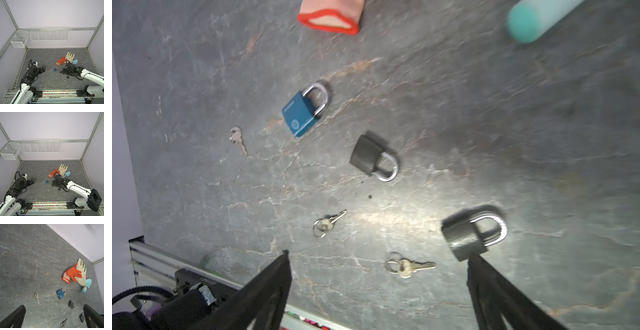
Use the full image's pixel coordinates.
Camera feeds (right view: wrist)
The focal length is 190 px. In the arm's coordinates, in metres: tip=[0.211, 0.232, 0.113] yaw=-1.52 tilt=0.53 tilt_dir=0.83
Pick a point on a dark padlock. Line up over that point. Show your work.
Dark padlock: pixel (372, 158)
Where the gripper would land: (414, 202)
Gap right in the image ≈ -0.041 m
Gap up in the image ≈ 0.041 m
Image right, in the arm's axes = (cos(yaw), sin(yaw)) = (cos(-1.52), sin(-1.52)) = (0.051, -0.999)
Image up, in the arm's axes = (-sin(yaw), cos(yaw)) = (0.999, 0.051)
Move = gap right × image right + gap up × image up = -0.041 × (0.051, -0.999) + 0.041 × (0.999, 0.051) = (0.039, 0.043) m
New position = tip + move = (0.211, 0.232) + (0.039, 0.043) = (0.250, 0.275) m
Length of the move = √(0.039² + 0.043²) = 0.058 m
Lined up already (within 0.02 m)? 0.058 ≥ 0.02, so no
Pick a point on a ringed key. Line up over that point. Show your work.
Ringed key: pixel (326, 224)
Where the gripper would land: (414, 202)
Gap right in the image ≈ -0.107 m
Gap up in the image ≈ -0.039 m
Image right, in the arm's axes = (cos(yaw), sin(yaw)) = (cos(-1.52), sin(-1.52)) = (0.051, -0.999)
Image up, in the arm's axes = (-sin(yaw), cos(yaw)) = (0.999, 0.051)
Move = gap right × image right + gap up × image up = -0.107 × (0.051, -0.999) + (-0.039) × (0.999, 0.051) = (-0.044, 0.105) m
New position = tip + move = (0.211, 0.232) + (-0.044, 0.105) = (0.167, 0.337) m
Length of the move = √((-0.044)² + 0.105²) = 0.114 m
Lined up already (within 0.02 m)? 0.114 ≥ 0.02, so no
